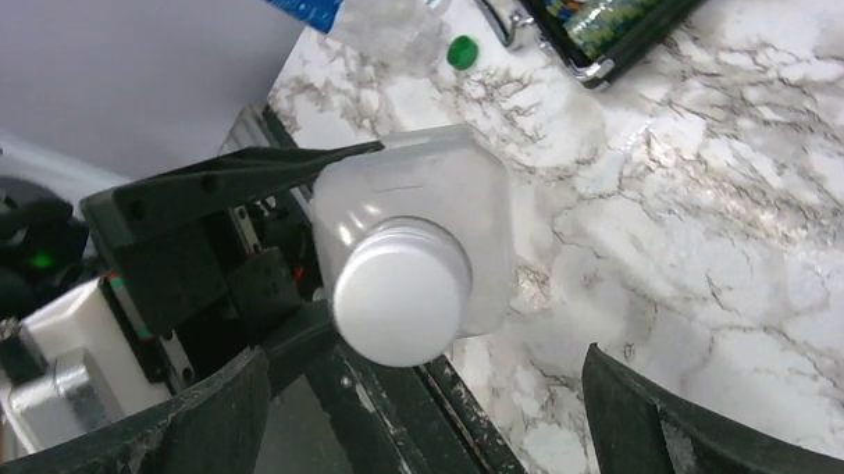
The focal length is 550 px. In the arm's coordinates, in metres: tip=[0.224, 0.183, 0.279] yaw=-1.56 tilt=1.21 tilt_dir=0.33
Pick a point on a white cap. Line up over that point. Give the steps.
White cap: pixel (403, 284)
Where the gripper would land: (708, 389)
Error right in the image ≈ -0.006 m
Error up in the image ≈ 0.022 m
Image right, in the arm's axes = (cos(yaw), sin(yaw)) = (cos(-1.56), sin(-1.56)) = (0.011, -1.000)
Image up, in the arm's axes = (-sin(yaw), cos(yaw)) = (1.000, 0.011)
Move = error right * image right + error up * image up = -0.006 * (0.011, -1.000) + 0.022 * (1.000, 0.011) = (0.022, 0.006) m
New position = tip + move = (0.224, 0.183) + (0.022, 0.006) = (0.246, 0.189) m
Distance to move = sqrt(0.022^2 + 0.006^2) = 0.023 m
Lined up before the move (within 0.02 m)? 0.023 >= 0.02, so no
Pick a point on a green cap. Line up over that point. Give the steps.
Green cap: pixel (465, 50)
Where the gripper would land: (708, 389)
Error right in the image ≈ -0.180 m
Error up in the image ≈ 0.324 m
Image right, in the arm's axes = (cos(yaw), sin(yaw)) = (cos(-1.56), sin(-1.56)) = (0.011, -1.000)
Image up, in the arm's axes = (-sin(yaw), cos(yaw)) = (1.000, 0.011)
Move = error right * image right + error up * image up = -0.180 * (0.011, -1.000) + 0.324 * (1.000, 0.011) = (0.322, 0.184) m
New position = tip + move = (0.224, 0.183) + (0.322, 0.184) = (0.546, 0.367) m
Distance to move = sqrt(0.322^2 + 0.184^2) = 0.371 m
Lined up before the move (within 0.02 m)? 0.371 >= 0.02, so no
